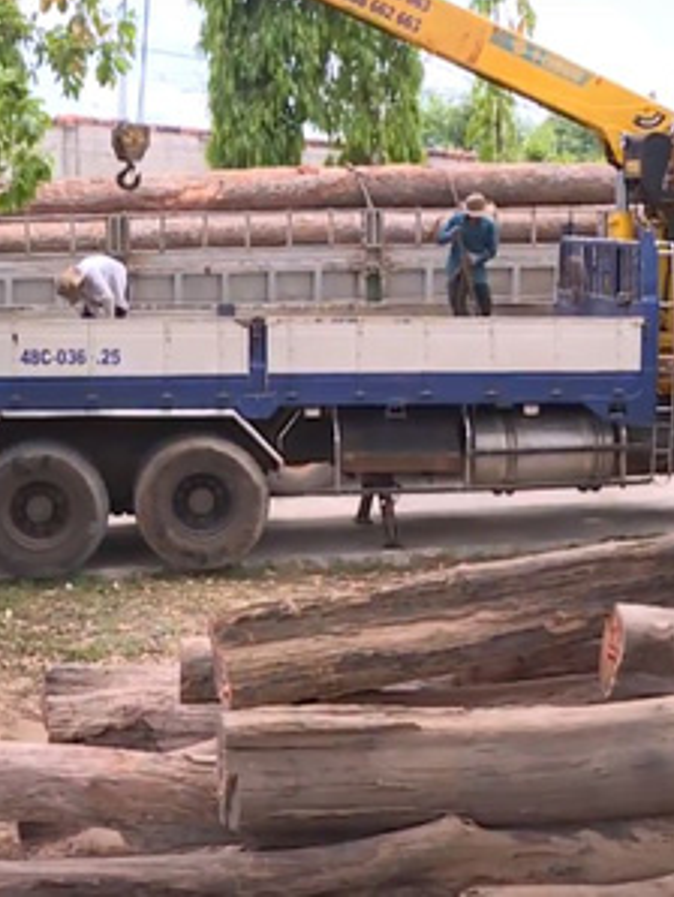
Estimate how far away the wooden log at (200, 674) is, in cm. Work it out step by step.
Edge pixels: (193, 636), (199, 704)
Actual size ≈ 20.8 cm
Size in the image = sqrt((199 - 193)^2 + (704 - 636)^2) = 68 px
Focal length ≈ 1880 px
Depth = focal length * actual size / size in the image = 1880 * 20.8 / 68 = 575.1 cm
